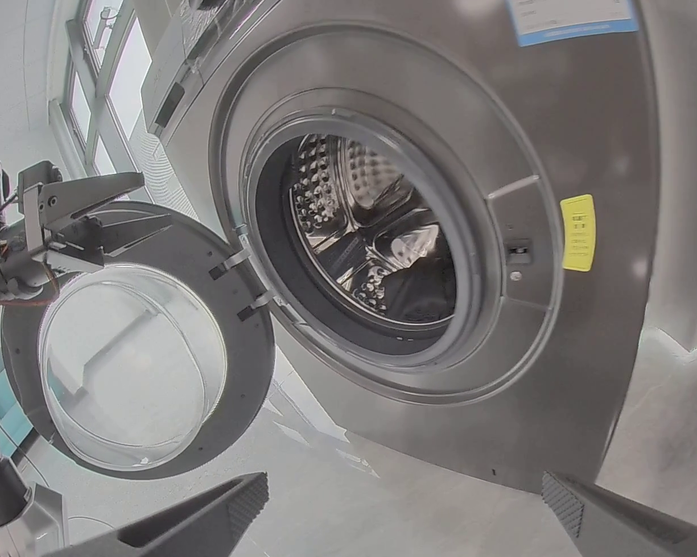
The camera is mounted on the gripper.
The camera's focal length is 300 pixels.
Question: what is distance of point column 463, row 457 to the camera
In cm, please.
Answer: 41.1 cm.

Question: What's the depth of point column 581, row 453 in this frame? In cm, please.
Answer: 24.4 cm.

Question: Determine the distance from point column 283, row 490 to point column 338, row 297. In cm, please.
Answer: 51.1 cm.

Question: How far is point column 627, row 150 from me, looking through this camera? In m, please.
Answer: 0.117 m.

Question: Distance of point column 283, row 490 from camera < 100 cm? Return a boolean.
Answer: True

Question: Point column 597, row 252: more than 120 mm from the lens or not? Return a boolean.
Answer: True

